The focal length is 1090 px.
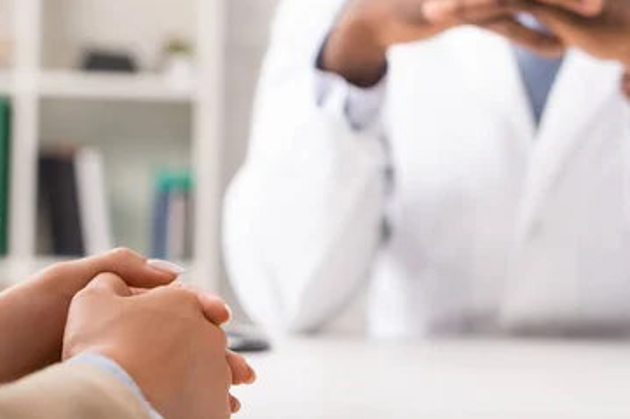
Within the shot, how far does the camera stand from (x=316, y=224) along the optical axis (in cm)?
180

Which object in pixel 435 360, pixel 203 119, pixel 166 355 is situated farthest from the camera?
pixel 203 119

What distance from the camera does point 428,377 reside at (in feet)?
3.70

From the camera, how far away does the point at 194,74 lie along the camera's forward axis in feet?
9.47

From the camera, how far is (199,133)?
286cm

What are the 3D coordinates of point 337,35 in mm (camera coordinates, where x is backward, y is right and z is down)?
(-1693, 35, -271)

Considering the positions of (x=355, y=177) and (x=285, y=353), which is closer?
(x=285, y=353)

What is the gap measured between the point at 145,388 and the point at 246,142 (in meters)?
2.37

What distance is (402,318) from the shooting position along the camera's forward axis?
208 cm

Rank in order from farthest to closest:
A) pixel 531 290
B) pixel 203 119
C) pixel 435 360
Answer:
pixel 203 119 > pixel 531 290 > pixel 435 360

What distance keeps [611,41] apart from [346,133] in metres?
0.48

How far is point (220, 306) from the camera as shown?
79 cm

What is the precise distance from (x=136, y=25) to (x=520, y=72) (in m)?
1.37

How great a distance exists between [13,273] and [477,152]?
1393mm

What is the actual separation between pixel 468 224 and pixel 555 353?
641 millimetres

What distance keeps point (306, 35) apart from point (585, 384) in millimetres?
1113

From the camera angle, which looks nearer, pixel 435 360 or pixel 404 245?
pixel 435 360

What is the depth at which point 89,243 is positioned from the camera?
2.93 m

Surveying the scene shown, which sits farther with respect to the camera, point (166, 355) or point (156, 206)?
point (156, 206)

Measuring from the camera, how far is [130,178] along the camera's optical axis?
122 inches

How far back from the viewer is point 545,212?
197 centimetres

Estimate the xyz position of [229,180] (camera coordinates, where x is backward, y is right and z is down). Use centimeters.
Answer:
(-301, -24, -8)

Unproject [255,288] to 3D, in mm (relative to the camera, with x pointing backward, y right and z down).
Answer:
(-1897, -103, 137)
